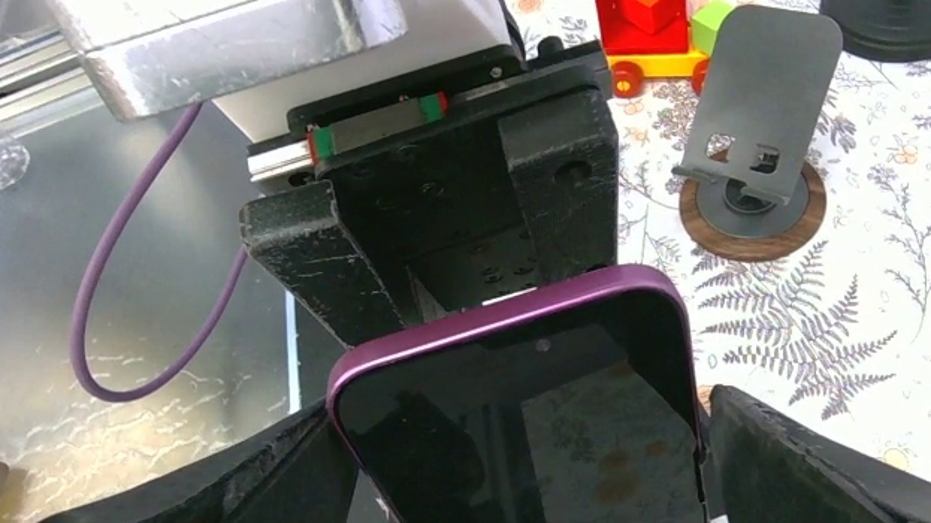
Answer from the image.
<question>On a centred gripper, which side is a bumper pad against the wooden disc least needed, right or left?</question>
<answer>Left.</answer>
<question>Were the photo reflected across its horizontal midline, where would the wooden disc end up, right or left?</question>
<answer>Right.</answer>
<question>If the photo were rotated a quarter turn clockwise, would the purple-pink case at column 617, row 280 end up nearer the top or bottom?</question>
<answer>Bottom.</answer>
